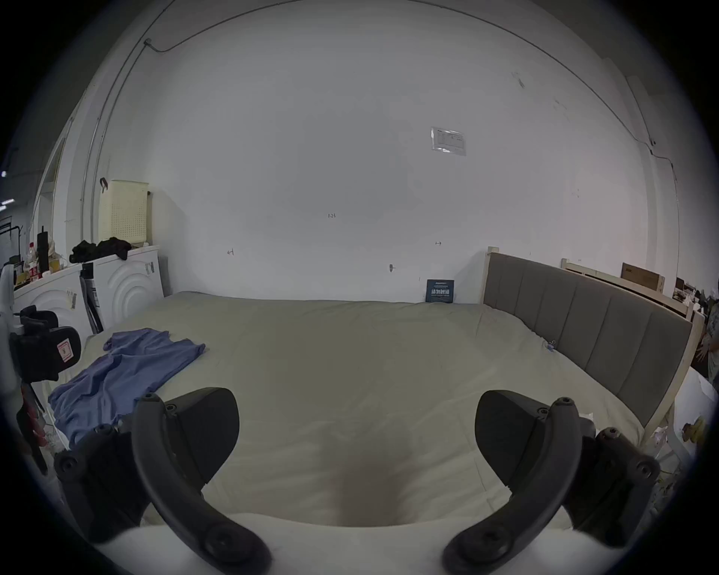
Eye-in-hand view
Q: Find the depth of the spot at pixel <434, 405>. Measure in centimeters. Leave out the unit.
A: 42.7
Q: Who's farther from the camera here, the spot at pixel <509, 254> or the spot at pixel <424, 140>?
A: spot at pixel <509, 254>
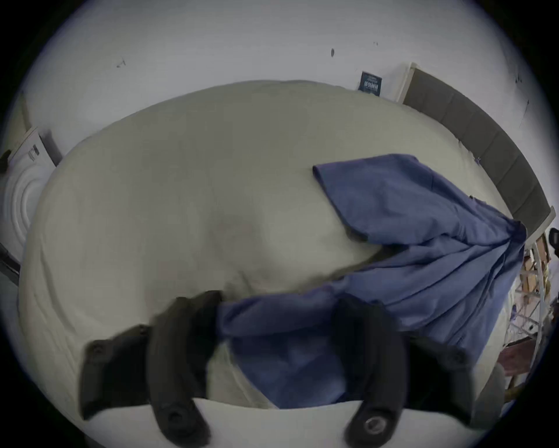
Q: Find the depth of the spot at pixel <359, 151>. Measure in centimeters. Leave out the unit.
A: 20.9
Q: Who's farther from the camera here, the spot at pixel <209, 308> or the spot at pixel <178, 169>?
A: spot at pixel <178, 169>
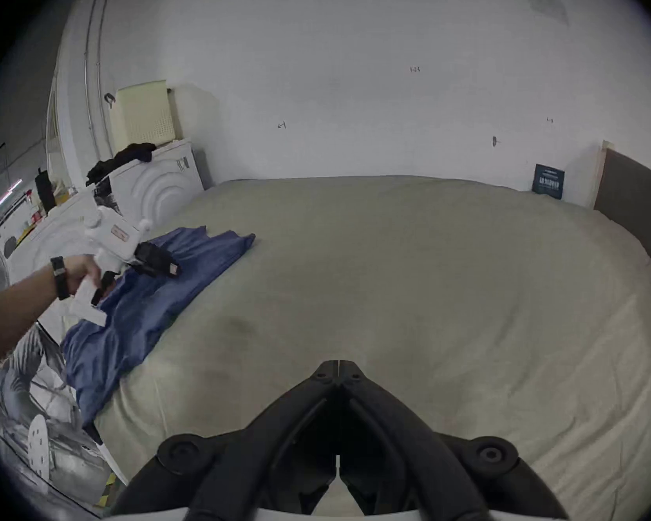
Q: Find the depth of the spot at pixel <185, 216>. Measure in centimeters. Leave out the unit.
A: 81.1
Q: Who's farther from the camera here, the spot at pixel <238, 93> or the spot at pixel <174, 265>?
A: spot at pixel <238, 93>
